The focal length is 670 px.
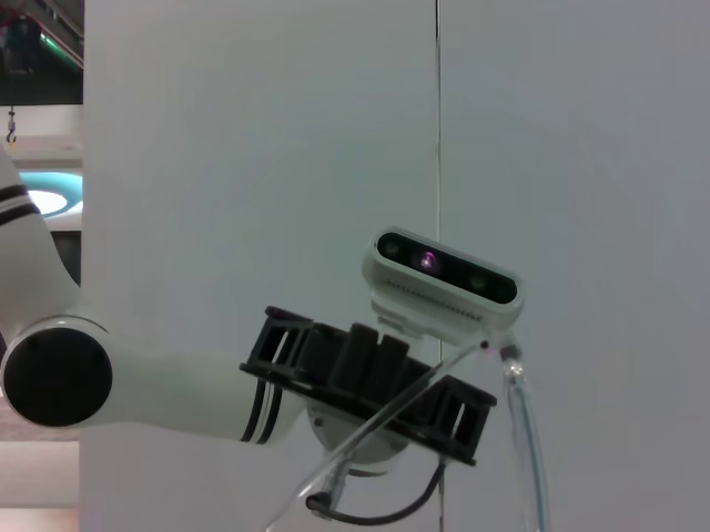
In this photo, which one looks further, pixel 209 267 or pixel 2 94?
pixel 2 94

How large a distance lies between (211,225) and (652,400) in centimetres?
49.6

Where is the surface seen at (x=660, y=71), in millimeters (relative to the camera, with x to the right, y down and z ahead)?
(309, -204, 704)

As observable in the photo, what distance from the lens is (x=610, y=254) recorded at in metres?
0.700

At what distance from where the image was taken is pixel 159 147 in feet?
2.434

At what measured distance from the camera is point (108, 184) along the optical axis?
0.743 m

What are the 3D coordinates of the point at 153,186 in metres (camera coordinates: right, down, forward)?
(-0.229, -0.089, 0.740)

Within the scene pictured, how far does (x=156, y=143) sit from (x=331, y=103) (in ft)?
0.645

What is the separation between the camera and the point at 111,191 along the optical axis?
2.435 feet

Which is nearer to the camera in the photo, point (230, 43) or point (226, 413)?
point (226, 413)

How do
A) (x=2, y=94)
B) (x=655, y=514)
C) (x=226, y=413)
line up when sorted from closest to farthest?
(x=226, y=413)
(x=655, y=514)
(x=2, y=94)

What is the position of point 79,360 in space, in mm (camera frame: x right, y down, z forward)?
(-192, 64, 460)

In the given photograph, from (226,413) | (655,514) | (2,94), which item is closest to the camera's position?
(226,413)

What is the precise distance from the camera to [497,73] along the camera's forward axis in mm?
716

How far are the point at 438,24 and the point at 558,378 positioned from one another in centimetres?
39.5

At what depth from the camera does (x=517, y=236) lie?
707 millimetres

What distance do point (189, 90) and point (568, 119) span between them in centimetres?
41.0

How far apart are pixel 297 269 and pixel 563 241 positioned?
281 millimetres

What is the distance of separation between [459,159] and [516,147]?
6.0cm

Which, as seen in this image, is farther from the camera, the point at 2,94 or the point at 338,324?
the point at 2,94

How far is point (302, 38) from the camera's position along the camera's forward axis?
0.736 m

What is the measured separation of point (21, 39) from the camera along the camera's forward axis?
400.1 cm

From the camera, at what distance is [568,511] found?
68.8cm
